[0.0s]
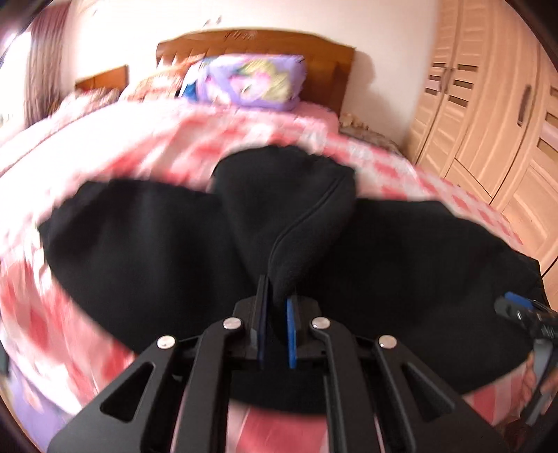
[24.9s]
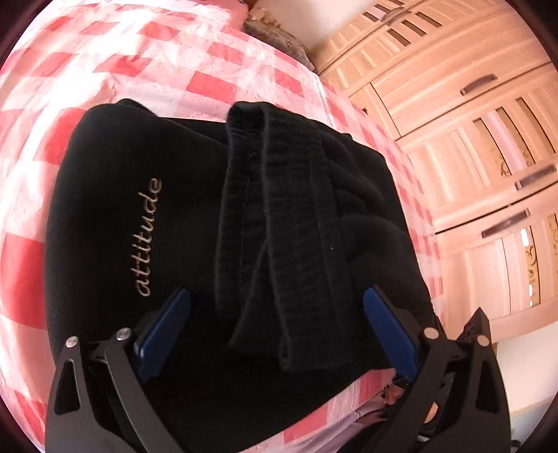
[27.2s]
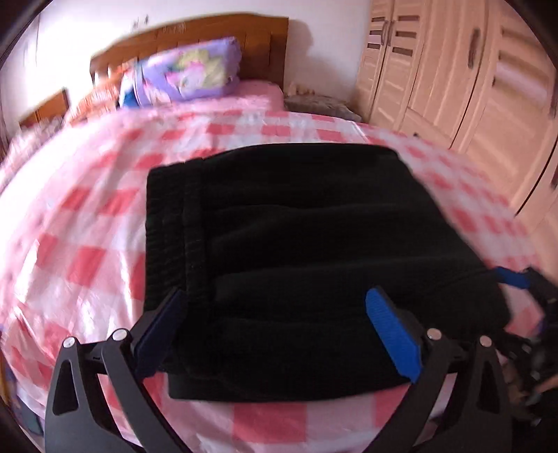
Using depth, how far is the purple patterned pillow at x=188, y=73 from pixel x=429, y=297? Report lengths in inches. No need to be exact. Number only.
48
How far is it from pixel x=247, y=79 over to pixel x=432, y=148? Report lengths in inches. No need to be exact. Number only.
53
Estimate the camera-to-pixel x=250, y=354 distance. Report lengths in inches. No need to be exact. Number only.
4
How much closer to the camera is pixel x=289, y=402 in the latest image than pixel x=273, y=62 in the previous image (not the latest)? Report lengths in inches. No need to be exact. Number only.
6
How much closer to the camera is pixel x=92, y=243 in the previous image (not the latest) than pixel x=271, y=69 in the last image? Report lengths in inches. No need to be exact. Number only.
48
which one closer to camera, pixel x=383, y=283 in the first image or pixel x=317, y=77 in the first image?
pixel x=383, y=283 in the first image
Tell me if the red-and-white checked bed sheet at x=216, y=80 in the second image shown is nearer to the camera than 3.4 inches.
no
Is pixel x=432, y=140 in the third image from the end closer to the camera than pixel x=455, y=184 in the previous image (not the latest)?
no
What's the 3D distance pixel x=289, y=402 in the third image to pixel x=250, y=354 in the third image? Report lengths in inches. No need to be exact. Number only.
2
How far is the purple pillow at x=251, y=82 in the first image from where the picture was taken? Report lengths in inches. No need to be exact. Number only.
36
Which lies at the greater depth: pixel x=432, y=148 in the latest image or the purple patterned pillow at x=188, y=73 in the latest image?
purple patterned pillow at x=188, y=73 in the latest image
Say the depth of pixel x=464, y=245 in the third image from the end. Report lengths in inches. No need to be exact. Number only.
8
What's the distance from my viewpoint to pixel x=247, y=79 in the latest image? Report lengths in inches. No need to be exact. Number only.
50
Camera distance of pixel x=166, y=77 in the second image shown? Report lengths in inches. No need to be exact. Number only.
5
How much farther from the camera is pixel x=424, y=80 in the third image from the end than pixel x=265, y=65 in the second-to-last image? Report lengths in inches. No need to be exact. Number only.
34
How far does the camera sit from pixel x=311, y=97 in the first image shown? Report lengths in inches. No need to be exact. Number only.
53
